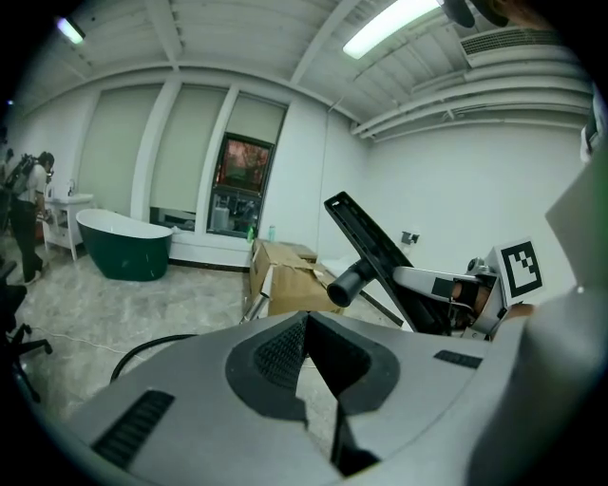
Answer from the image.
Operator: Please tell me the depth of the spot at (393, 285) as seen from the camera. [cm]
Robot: 16.4
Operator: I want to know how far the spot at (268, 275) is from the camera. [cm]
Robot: 88.0
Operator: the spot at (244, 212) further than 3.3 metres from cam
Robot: no
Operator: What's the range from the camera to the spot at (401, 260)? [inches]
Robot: 6.8
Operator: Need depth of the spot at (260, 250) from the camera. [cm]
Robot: 117.6
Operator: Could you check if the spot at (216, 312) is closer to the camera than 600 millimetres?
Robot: no
